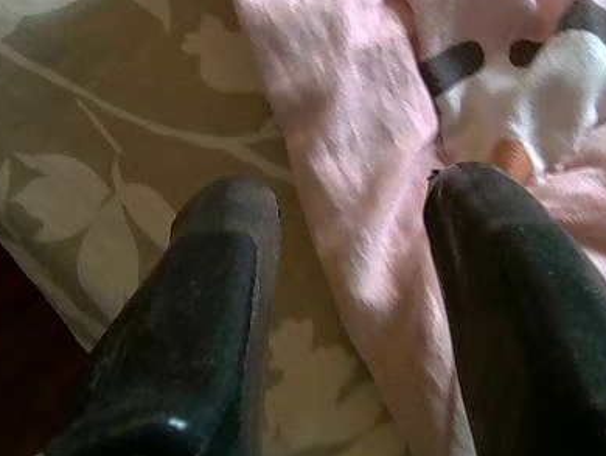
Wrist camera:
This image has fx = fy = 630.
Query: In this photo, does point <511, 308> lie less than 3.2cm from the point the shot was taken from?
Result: no
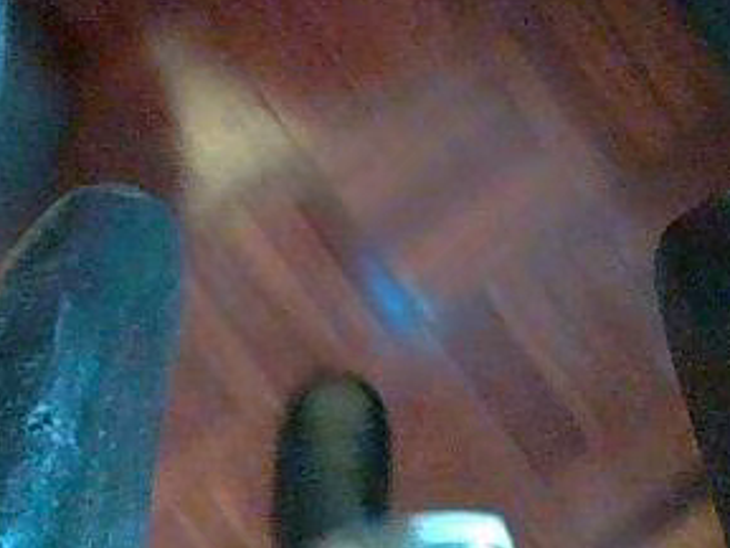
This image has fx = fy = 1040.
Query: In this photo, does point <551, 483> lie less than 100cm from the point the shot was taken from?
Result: yes
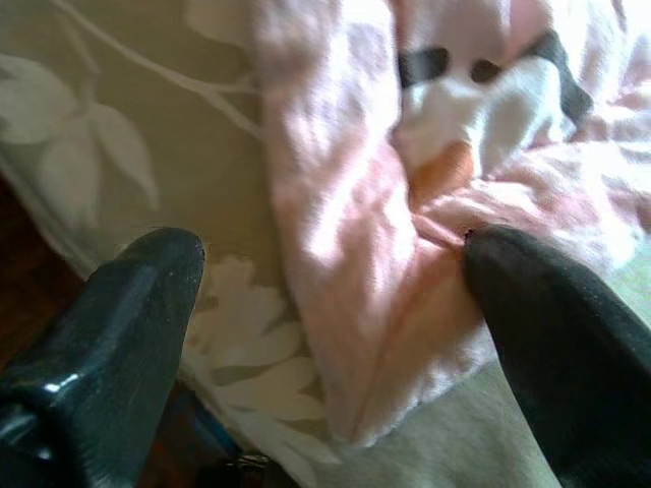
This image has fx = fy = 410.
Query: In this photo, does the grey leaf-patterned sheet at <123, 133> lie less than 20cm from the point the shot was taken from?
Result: yes
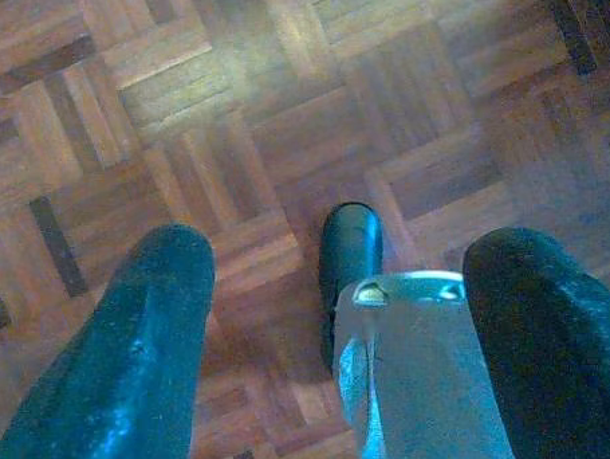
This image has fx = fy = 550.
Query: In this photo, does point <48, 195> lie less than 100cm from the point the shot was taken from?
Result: yes
